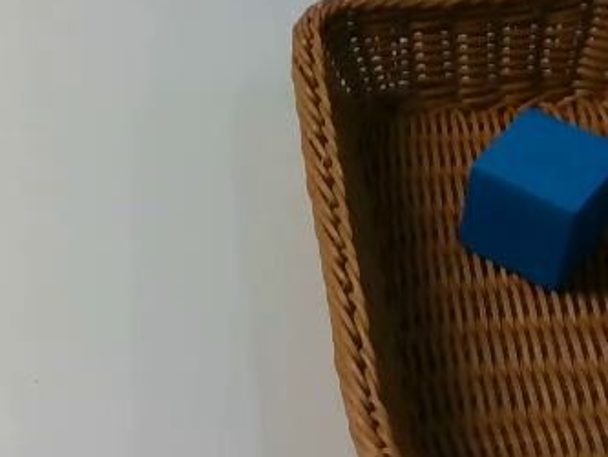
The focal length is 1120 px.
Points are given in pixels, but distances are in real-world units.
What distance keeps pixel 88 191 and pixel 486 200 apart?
0.20 m

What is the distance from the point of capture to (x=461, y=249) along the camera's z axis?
1.704ft

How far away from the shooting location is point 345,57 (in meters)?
0.57

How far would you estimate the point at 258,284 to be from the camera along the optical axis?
1.703 ft

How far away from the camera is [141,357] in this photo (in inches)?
19.30

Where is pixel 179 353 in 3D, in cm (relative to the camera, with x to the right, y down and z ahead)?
(-5.5, 5.5, 49.1)

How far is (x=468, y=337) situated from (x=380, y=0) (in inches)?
7.10

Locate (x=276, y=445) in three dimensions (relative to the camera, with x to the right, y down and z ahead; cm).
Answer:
(-1.1, 8.9, 45.9)

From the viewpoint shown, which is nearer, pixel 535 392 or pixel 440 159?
pixel 535 392

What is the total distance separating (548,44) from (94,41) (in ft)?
0.83

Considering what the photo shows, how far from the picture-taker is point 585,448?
0.45m

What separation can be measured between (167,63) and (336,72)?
0.12m

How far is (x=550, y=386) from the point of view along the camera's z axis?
467 mm

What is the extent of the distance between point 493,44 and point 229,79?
145mm

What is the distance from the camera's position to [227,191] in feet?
1.84

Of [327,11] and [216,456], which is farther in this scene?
[327,11]

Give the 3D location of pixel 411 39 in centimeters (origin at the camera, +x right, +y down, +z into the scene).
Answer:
(5.4, -9.6, 57.2)

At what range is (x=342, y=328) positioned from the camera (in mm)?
422

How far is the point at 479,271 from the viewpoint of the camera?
20.11 inches

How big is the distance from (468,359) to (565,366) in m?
0.04

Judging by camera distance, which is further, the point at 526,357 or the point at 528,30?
the point at 528,30
